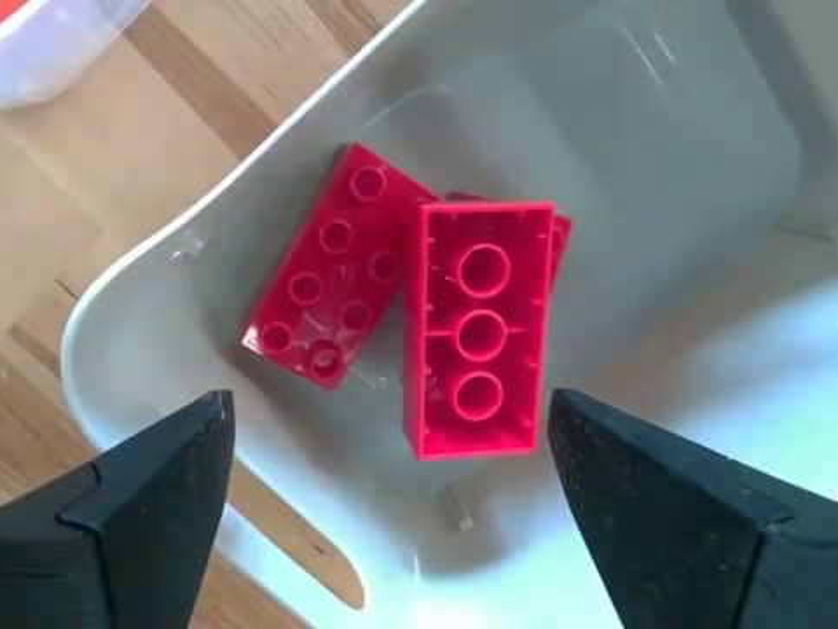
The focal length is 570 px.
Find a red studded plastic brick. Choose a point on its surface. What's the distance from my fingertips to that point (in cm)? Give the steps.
Where the fingertips would meet: at (400, 411), depth ≈ 10.9 cm
Red studded plastic brick: at (479, 241), depth ≈ 13.3 cm
Forward = object depth - fingertip depth = 13.3 - 10.9 = 2.4 cm
Right of the fingertips ≈ 2.1 cm
Down from the fingertips ≈ -3.6 cm
Total distance = √(forward² + right² + down²) = √(2.4² + 2.1² + (-3.6)²) = 4.8 cm
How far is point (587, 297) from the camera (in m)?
0.19
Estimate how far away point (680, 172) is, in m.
0.18
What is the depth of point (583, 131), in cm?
17.3
